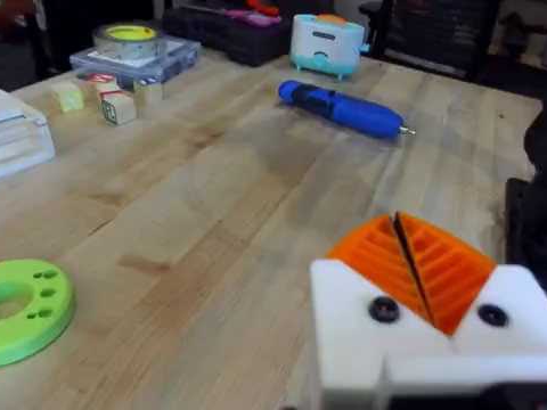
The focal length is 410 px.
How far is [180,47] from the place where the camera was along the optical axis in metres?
0.751

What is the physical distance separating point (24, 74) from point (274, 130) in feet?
9.073

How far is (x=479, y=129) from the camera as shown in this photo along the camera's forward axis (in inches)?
26.75

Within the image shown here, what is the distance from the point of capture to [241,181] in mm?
495

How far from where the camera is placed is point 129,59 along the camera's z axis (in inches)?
26.62

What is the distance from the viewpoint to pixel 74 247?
1.271 ft

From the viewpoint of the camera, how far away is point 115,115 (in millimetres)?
567

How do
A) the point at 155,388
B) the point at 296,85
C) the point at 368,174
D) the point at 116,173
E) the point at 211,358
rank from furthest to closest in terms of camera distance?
the point at 296,85, the point at 368,174, the point at 116,173, the point at 211,358, the point at 155,388

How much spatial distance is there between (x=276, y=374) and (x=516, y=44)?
1862 mm

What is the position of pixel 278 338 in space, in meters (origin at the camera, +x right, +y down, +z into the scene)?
(0.004, 0.106, 0.327)

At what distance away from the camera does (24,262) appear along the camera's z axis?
343 mm

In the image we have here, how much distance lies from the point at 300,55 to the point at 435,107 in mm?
272

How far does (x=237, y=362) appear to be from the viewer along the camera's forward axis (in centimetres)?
30.8

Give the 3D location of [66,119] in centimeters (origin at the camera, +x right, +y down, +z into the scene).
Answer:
(-27.9, -11.6, 57.7)

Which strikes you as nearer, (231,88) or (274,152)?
(274,152)

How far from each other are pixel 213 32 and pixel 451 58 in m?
1.284

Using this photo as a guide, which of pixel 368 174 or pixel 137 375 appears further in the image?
pixel 368 174

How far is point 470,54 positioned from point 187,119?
4.929 ft

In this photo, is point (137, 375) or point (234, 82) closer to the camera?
point (137, 375)

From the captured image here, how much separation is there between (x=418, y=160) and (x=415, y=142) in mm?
52

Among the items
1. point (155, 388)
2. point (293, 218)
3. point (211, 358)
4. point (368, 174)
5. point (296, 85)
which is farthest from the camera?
point (296, 85)

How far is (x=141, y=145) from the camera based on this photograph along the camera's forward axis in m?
0.540

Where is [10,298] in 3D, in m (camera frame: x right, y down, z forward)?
(-0.205, 0.074, 0.335)
